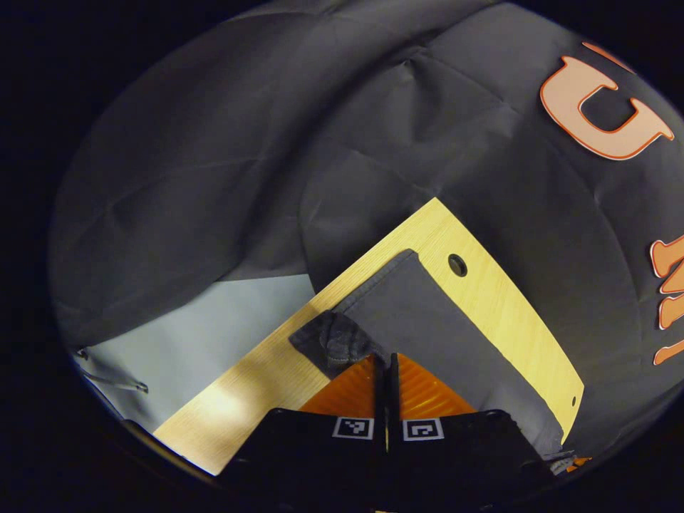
Along the optical axis, the point at (301, 214) lies beyond the point at (412, 358) by 0.402 metres.
Between the point at (454, 339) and the point at (439, 238), the nearer to the camera turns out to be the point at (454, 339).
Going straight from the point at (439, 238) to the point at (454, 339) covers 0.214 metres.
The point at (220, 339) has a depth from the camera of 0.747 metres.
From the point at (412, 358) to the point at (487, 166) it is 0.464 metres.
Measured from the camera, the point at (487, 166) is 0.390 metres away.
Along the camera's viewing axis, the point at (483, 299) is 0.368 metres out.
